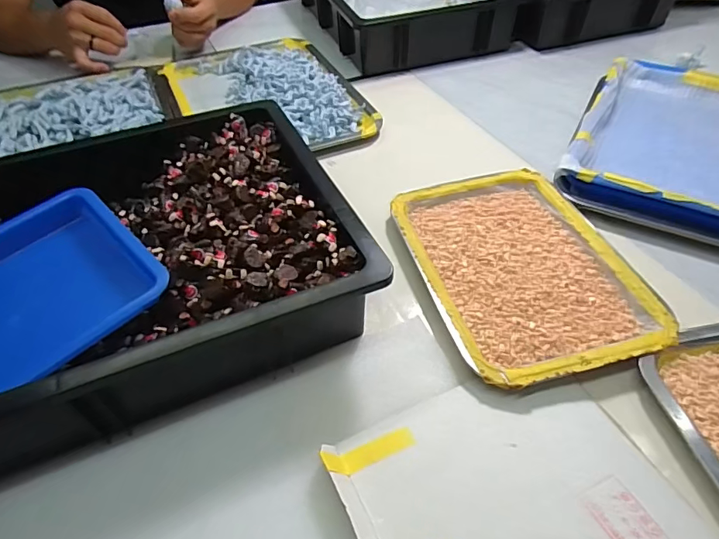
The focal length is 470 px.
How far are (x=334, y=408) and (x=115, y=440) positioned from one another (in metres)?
0.16

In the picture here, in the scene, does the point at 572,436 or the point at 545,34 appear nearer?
the point at 572,436

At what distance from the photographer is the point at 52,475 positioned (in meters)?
0.33

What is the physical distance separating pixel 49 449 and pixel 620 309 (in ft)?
1.53

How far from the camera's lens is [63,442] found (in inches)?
12.99

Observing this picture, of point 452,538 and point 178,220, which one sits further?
point 178,220

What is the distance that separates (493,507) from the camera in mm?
317

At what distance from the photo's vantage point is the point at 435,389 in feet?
1.25

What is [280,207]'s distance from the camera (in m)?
0.45

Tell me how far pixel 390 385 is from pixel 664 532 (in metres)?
0.20

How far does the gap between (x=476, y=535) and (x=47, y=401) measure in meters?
0.29

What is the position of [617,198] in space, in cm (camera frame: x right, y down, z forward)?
(28.4, -7.8, 52.2)

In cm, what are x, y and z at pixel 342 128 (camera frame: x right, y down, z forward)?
(-2.4, -19.5, 65.3)

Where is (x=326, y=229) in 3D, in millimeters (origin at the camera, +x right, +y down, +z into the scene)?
(-28, -34, 398)

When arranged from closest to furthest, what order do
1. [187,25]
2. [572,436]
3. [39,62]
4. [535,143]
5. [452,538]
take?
[452,538] < [572,436] < [535,143] < [187,25] < [39,62]

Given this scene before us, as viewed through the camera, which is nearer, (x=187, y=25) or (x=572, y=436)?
(x=572, y=436)

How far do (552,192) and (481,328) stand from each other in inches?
8.49

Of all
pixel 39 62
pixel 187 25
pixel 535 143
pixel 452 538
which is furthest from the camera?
pixel 39 62

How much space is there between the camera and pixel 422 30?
0.76m

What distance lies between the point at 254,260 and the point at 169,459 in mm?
163

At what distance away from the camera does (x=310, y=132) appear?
642mm

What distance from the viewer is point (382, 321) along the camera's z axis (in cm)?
42.6

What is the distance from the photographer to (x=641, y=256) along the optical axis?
19.20 inches
